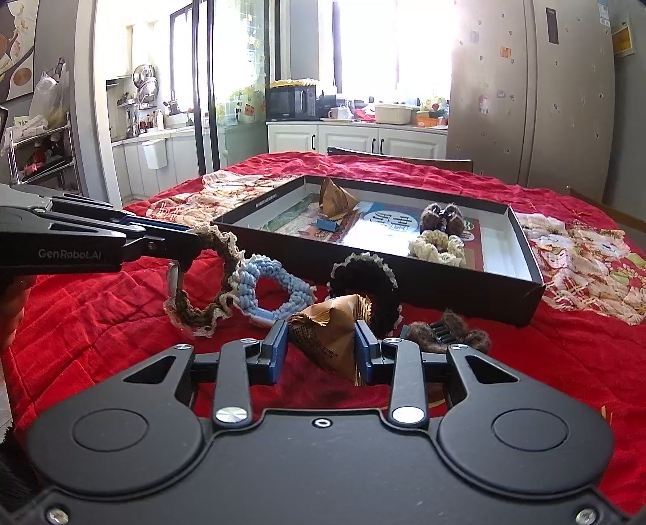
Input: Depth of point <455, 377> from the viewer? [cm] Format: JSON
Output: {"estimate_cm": 7.3}
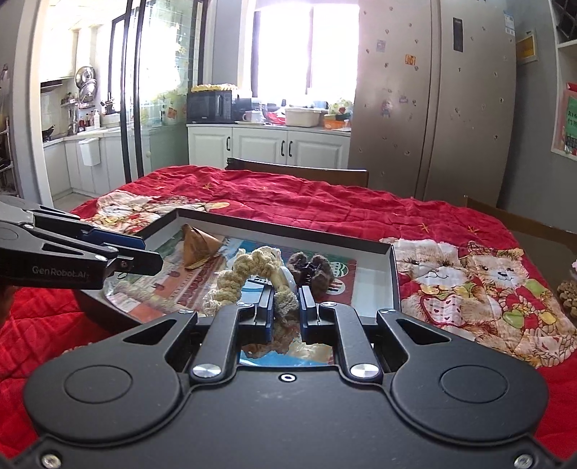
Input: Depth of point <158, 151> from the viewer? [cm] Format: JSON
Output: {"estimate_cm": 199.2}
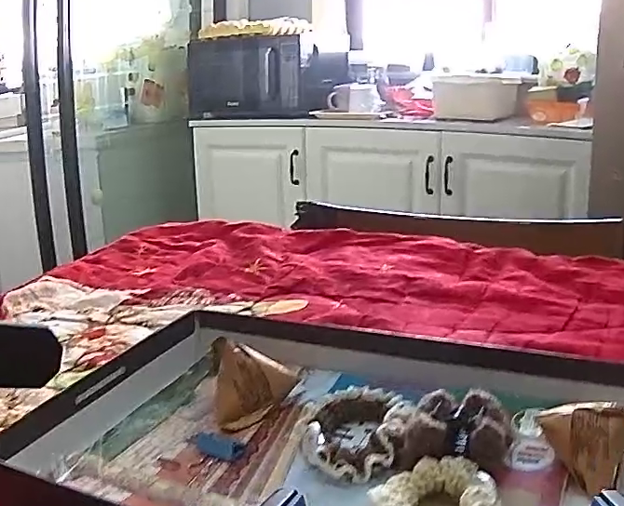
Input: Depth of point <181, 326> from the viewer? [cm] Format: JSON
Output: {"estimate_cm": 48.5}
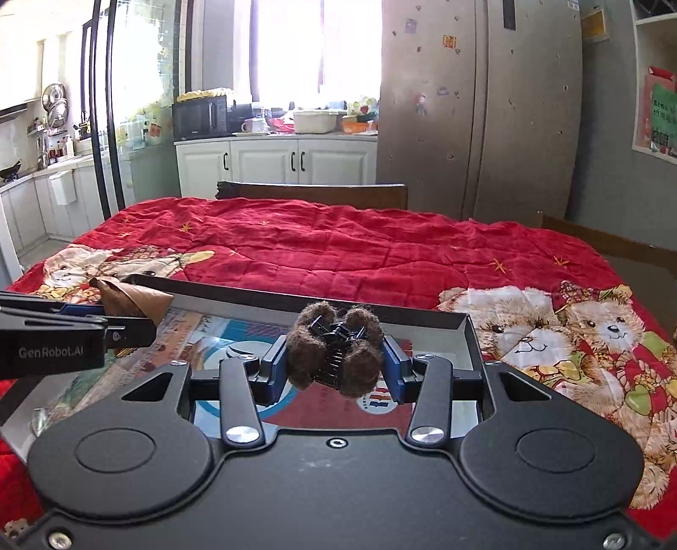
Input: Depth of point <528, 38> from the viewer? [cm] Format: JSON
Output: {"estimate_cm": 86.0}
